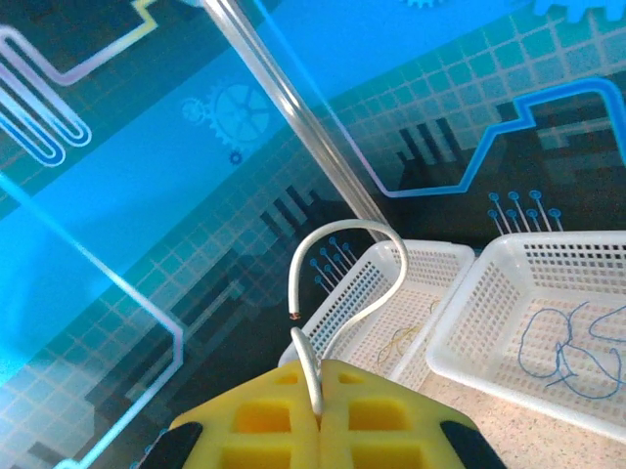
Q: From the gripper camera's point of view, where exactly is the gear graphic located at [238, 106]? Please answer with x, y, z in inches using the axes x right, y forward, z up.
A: (-6.2, 31.2, 10.7)
